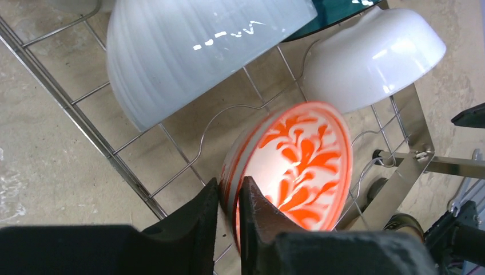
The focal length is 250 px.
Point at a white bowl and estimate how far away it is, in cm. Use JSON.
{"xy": [364, 64], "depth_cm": 16.9}
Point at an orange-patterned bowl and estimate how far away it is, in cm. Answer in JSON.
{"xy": [291, 152], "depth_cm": 17.9}
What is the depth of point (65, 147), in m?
0.184
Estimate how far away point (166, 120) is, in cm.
21.9
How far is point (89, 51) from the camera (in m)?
0.188
